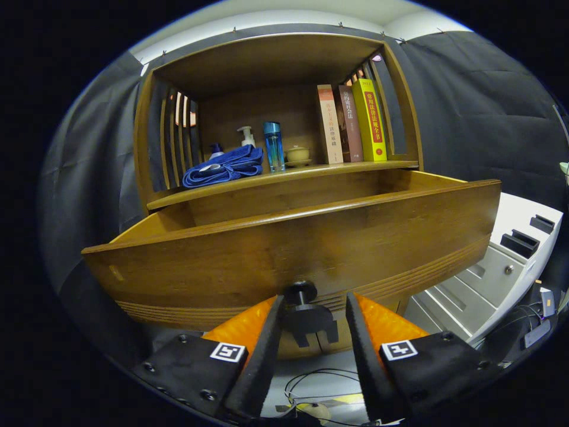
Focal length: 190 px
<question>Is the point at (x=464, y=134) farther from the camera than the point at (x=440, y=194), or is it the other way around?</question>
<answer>the point at (x=464, y=134)</answer>
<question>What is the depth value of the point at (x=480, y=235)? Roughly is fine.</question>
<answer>roughly 0.15 m</answer>
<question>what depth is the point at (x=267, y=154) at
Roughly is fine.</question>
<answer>roughly 0.61 m</answer>
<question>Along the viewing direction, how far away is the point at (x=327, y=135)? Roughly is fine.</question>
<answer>roughly 0.47 m</answer>
